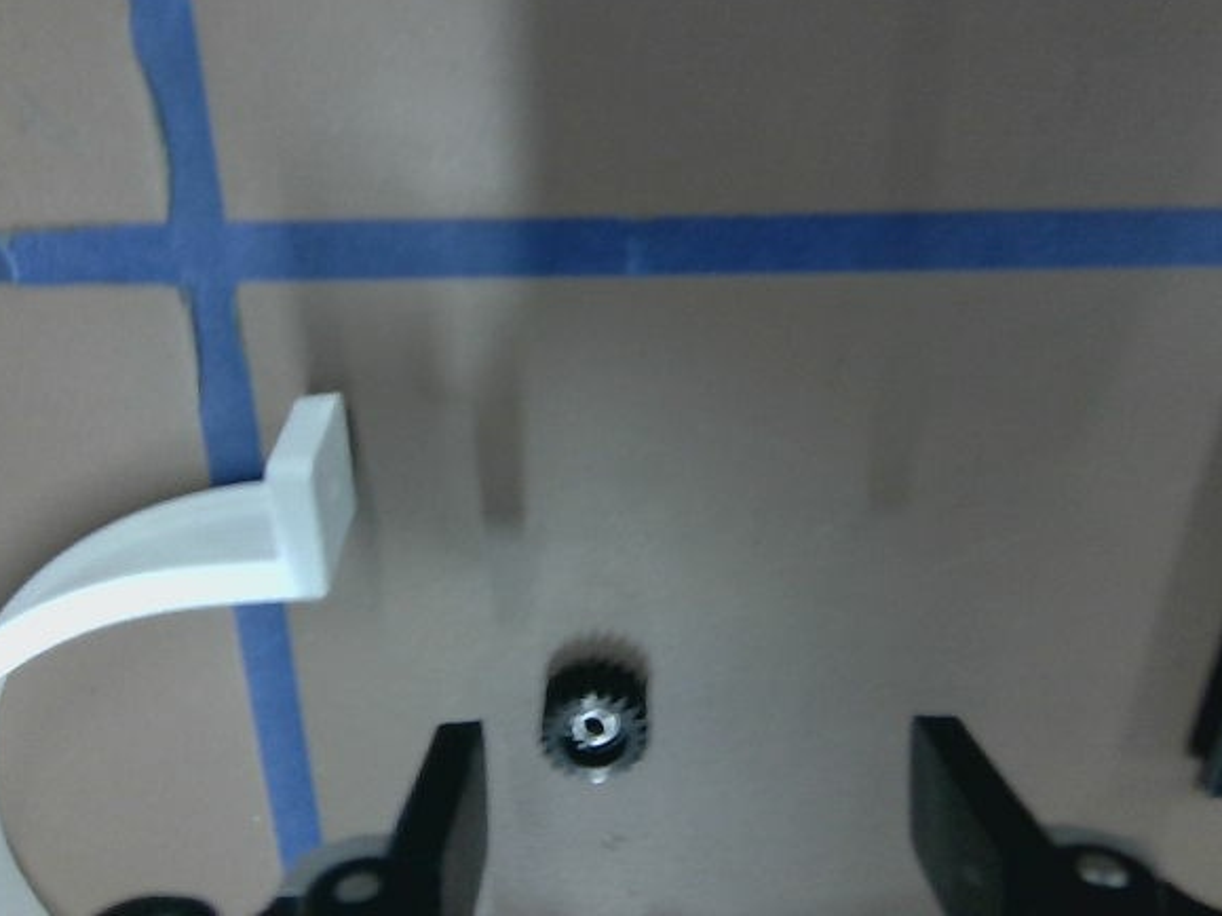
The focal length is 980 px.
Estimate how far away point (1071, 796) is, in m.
0.211
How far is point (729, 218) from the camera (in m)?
0.161
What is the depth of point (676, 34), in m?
0.149
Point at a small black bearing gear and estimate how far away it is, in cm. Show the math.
Position in the image: (594, 731)
Edge pixels: (594, 661), (594, 781)
Span in the image = 781 - 661 = 120 px
True span ~ 2.3 cm
Distance = focal length * true span / span in the image = 980 * 2.3 / 120 = 18.8 cm
